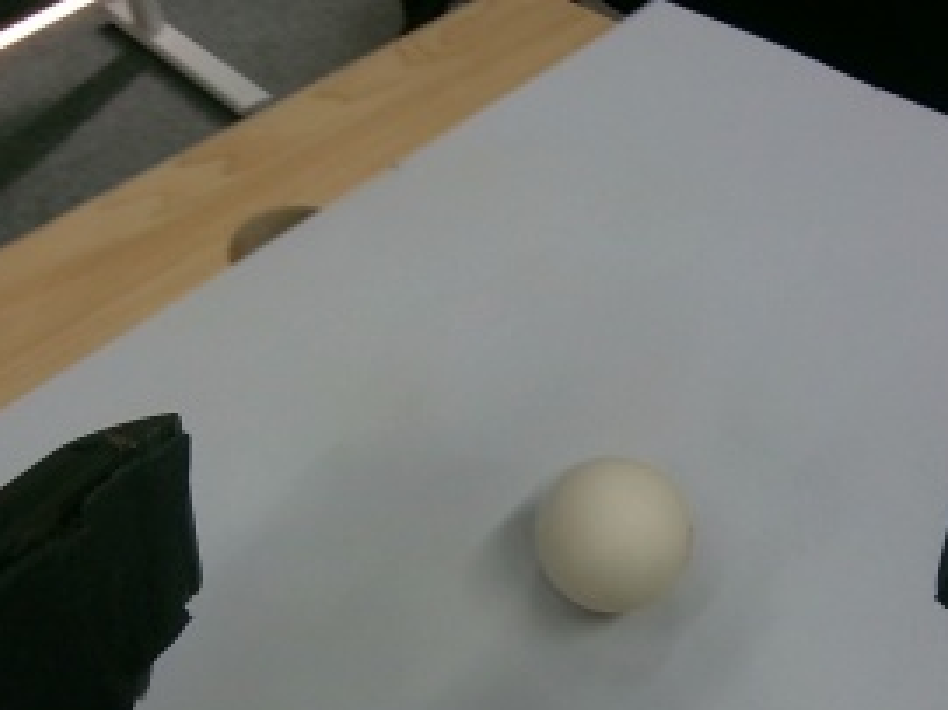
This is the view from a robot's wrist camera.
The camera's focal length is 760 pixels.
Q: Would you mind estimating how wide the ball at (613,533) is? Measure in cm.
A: 4 cm
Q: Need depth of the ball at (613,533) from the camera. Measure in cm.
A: 18 cm
